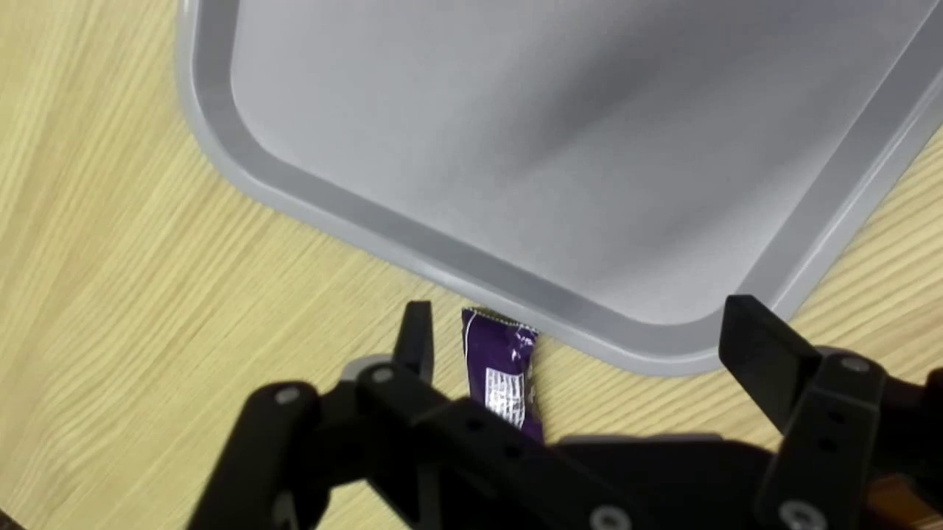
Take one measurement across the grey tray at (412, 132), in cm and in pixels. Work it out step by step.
True span ≈ 28.6 cm
Edges: (239, 188), (891, 188)
Apparent span = 891 - 239 = 652 px
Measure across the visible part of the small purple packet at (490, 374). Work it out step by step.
True span ≈ 3.4 cm
Edges: (467, 376), (532, 373)
Apparent span = sqrt((532 - 467)^2 + (376 - 373)^2) = 65 px
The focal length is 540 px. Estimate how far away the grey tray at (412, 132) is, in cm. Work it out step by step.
Distance = focal length * true span / apparent span = 540 * 28.6 / 652 = 23.7 cm
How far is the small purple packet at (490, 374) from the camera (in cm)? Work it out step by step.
Distance = focal length * true span / apparent span = 540 * 3.4 / 65 = 28.2 cm
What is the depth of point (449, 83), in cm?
24.3
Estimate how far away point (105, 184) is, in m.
0.316
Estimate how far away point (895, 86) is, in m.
0.200
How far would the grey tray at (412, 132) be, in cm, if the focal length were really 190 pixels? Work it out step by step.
Distance = focal length * true span / apparent span = 190 * 28.6 / 652 = 8.3 cm
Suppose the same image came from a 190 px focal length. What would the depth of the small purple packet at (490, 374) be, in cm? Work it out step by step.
Distance = focal length * true span / apparent span = 190 * 3.4 / 65 = 9.9 cm
